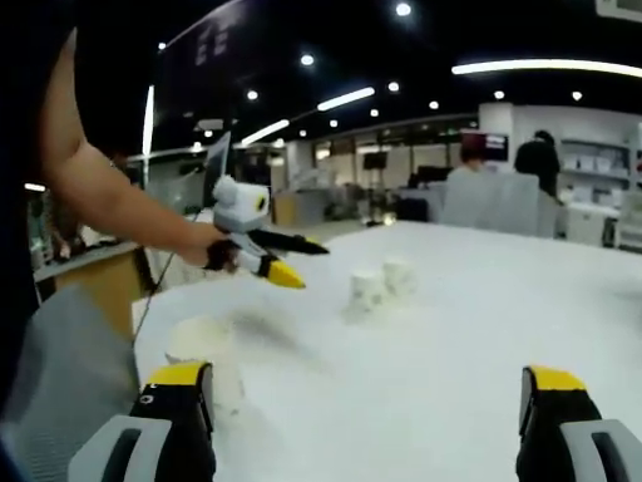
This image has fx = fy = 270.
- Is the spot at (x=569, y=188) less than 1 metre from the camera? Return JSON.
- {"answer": false}
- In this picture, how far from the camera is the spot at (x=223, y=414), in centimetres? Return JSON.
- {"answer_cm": 22.2}
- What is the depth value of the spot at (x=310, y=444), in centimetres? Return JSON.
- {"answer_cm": 19.7}
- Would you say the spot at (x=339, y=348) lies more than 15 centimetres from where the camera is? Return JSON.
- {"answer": true}
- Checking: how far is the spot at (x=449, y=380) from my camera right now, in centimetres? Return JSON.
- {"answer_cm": 25.0}
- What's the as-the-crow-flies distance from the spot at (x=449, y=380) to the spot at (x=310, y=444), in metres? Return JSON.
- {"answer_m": 0.172}
